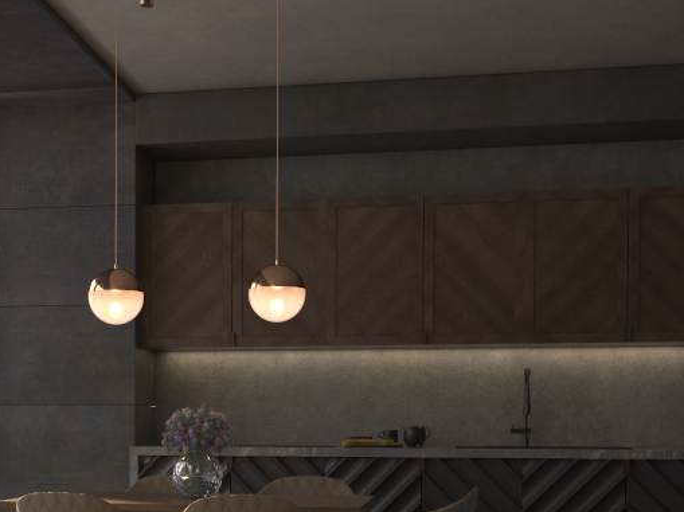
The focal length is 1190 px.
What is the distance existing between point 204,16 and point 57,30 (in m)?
0.73

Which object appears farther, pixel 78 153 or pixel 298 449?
pixel 78 153

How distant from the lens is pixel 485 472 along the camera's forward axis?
6.64 metres

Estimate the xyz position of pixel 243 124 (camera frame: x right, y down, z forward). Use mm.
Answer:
(-581, -761, 7147)

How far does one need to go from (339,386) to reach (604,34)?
2485mm

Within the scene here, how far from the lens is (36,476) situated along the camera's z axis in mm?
6973

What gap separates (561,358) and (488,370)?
427mm

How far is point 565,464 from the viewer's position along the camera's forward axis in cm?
662

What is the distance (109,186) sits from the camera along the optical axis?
23.5 ft

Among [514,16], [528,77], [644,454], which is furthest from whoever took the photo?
[528,77]

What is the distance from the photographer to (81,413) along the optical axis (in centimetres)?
700

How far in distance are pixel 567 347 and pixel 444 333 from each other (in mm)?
801

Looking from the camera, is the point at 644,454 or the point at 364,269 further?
the point at 364,269

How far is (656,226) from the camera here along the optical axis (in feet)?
22.9

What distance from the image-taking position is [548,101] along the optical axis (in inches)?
275

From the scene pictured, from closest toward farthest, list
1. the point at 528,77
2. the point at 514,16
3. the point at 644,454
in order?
the point at 514,16
the point at 644,454
the point at 528,77

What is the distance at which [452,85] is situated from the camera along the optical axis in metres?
7.06

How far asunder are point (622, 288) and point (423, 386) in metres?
1.28

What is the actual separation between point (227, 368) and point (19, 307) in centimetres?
135

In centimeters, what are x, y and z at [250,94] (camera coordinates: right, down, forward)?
(-54, -93, 717)

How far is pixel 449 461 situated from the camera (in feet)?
21.9

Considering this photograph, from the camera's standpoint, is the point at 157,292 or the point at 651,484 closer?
the point at 651,484

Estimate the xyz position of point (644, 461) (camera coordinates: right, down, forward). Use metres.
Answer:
(1.64, 1.12, 6.55)
